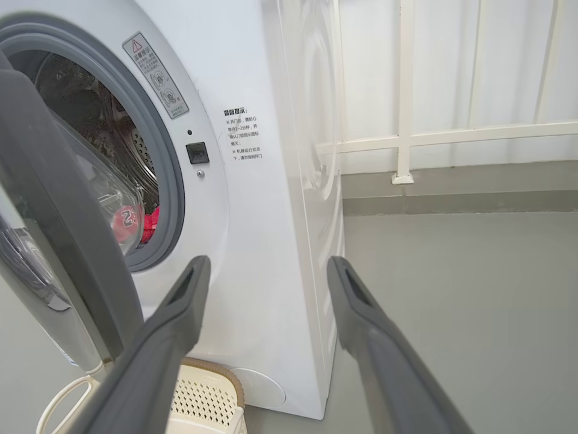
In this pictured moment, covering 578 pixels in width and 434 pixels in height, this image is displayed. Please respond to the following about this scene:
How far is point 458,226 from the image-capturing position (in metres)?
1.046

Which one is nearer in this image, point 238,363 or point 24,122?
point 24,122

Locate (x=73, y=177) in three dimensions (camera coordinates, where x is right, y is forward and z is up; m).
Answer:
(-0.136, 0.174, 0.025)

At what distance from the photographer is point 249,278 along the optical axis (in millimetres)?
364

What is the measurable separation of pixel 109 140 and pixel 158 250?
20.26 inches

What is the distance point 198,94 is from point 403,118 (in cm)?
107.4

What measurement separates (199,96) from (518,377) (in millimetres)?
696

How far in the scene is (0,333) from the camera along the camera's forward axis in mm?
832

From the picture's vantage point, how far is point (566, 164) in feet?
3.881

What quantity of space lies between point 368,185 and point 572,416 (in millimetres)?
950

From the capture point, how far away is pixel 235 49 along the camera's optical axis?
0.831ft

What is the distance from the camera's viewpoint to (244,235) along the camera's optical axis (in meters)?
0.336

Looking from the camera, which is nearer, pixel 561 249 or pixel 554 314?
pixel 554 314

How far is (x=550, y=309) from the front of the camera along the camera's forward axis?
67.7 cm

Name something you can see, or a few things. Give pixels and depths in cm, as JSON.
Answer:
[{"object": "low grey ledge", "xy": [487, 177], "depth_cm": 118.7}, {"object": "white bar", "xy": [506, 131], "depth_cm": 112.7}, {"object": "white post", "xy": [404, 91], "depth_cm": 114.1}]

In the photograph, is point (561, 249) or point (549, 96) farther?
point (549, 96)

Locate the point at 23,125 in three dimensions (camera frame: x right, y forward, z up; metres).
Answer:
(-0.150, 0.153, 0.052)

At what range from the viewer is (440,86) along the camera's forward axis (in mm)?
1166
